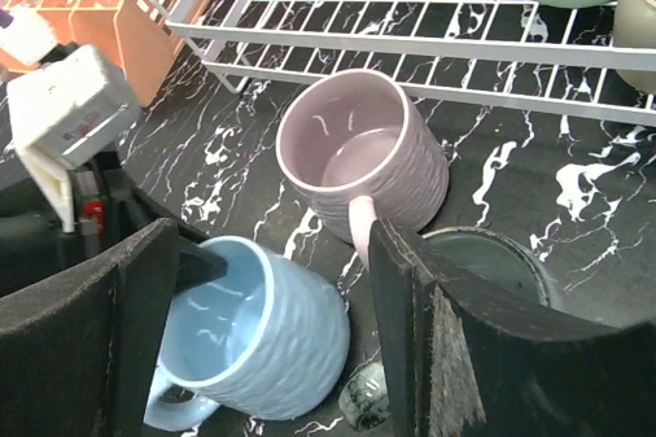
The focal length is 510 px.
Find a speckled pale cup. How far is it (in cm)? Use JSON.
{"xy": [359, 152], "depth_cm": 40.2}
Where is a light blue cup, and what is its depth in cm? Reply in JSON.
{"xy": [256, 340], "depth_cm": 27.2}
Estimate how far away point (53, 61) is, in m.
0.223
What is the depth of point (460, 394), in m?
0.078
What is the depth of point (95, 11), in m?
0.536
